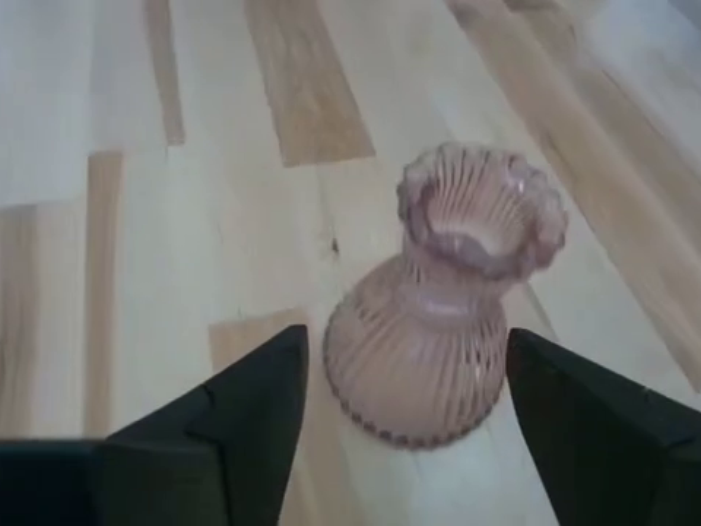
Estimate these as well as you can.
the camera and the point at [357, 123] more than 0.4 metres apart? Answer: No
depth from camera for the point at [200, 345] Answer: Approx. 0.175 metres
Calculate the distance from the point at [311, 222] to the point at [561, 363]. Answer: Approx. 0.143 metres
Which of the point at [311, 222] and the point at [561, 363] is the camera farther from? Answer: The point at [311, 222]
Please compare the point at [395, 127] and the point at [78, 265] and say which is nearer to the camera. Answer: The point at [78, 265]
